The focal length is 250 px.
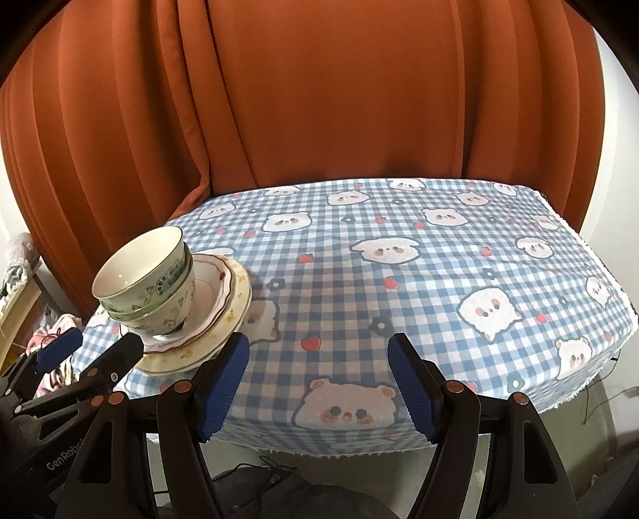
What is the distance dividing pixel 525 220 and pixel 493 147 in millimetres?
254

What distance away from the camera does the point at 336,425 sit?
0.664 feet

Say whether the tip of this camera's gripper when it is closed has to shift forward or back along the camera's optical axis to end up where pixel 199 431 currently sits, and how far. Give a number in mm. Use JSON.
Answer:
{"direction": "back", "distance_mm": 72}

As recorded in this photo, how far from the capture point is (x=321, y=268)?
1.235 feet

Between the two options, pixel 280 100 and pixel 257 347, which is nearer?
pixel 257 347

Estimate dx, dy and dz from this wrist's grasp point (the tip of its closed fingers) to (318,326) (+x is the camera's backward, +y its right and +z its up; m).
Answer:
(-0.165, 0.000, -0.027)

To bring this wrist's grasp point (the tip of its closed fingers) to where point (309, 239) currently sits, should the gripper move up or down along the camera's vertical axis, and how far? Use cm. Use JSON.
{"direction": "up", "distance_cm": 9.9}

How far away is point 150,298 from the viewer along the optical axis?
19.3 centimetres

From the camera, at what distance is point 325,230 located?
457 mm

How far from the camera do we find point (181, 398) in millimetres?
65

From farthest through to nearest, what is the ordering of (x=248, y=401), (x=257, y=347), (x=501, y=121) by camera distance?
(x=501, y=121), (x=257, y=347), (x=248, y=401)

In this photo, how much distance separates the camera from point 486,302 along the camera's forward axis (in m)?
0.286

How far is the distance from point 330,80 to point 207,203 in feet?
1.573

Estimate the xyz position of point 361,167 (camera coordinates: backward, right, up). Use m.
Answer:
(-0.624, 0.119, 0.292)

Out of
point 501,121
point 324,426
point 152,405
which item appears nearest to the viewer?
point 152,405

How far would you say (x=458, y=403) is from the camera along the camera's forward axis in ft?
0.203

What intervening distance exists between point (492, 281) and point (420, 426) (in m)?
0.344

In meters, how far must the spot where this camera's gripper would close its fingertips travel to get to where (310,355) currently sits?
0.145

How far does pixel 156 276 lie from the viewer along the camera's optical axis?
0.191 meters

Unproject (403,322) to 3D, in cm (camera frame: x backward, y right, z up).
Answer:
(-28.3, 10.5, -5.9)

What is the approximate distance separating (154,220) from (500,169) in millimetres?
1106

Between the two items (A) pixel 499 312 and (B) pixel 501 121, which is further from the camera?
(B) pixel 501 121

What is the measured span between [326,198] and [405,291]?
34.0cm

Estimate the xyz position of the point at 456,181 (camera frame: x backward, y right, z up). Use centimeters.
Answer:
(-58.8, 39.7, 26.3)

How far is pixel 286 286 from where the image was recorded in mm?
352

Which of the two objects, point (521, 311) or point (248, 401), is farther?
point (521, 311)

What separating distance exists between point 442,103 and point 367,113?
205 mm
